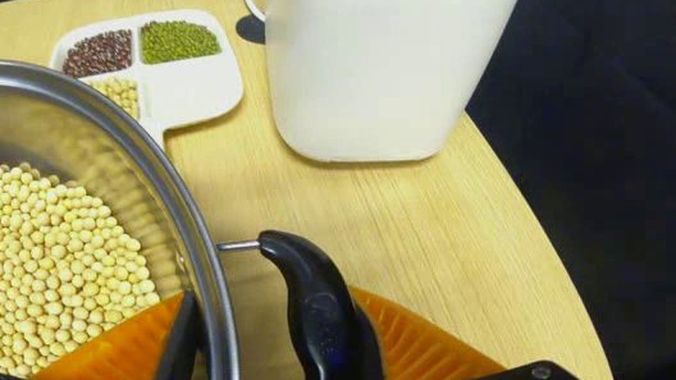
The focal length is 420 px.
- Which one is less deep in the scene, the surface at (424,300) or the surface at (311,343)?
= surface at (311,343)
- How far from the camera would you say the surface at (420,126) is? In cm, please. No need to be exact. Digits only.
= 25
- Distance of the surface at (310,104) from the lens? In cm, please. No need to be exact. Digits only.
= 23
